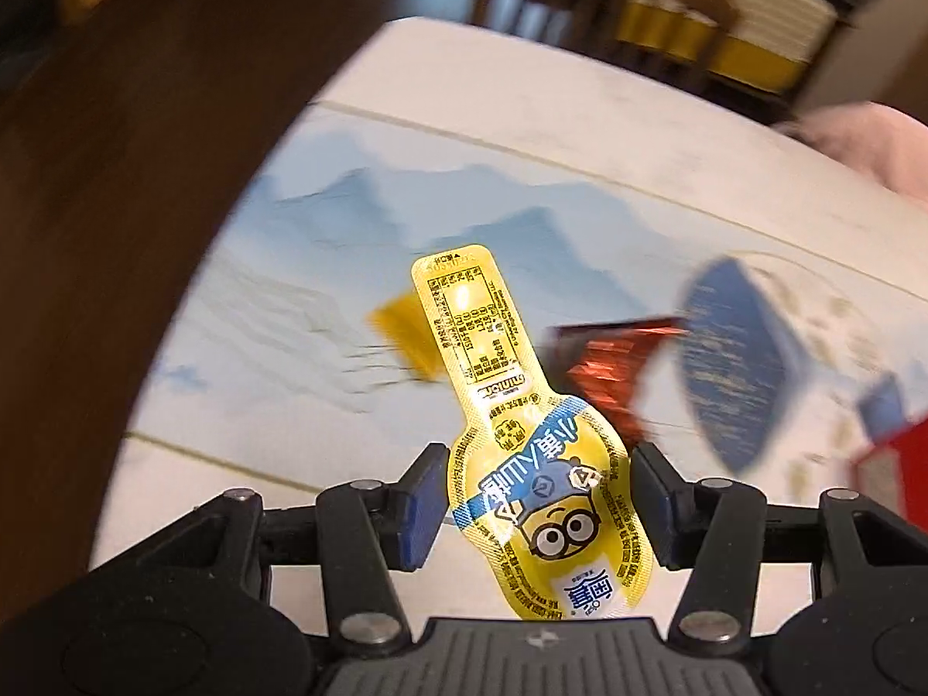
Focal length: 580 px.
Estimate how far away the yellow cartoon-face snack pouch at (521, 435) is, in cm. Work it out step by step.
Actual size ≈ 4.2 cm
Edge pixels: (451, 454), (600, 416)
Apparent size = √((600 − 451)² + (454 − 416)²) = 154 px
Distance = focal length × actual size / apparent size = 580 × 4.2 / 154 = 15.8 cm
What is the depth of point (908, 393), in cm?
45.0
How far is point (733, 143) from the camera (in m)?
0.563
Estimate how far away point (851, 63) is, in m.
1.878
